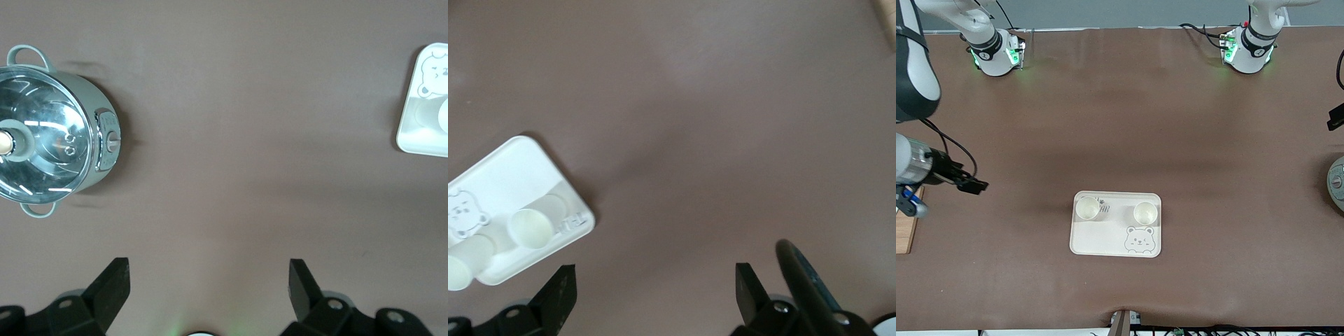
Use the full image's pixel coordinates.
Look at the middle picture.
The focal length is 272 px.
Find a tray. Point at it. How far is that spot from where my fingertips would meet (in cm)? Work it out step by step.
Where the fingertips would meet: pixel (655, 267), depth ≈ 16.4 cm
Tray: pixel (518, 172), depth ≈ 49.4 cm
Forward = object depth − fingertip depth = 49.4 − 16.4 = 33.0 cm
Right of the fingertips ≈ -27.4 cm
Down from the fingertips ≈ -5.3 cm
Straight-line distance = √(forward² + right² + down²) = √(33.0² + (-27.4)² + (-5.3)²) = 43.2 cm
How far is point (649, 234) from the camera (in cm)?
52.5
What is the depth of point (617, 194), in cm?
50.2
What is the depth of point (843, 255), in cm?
51.7
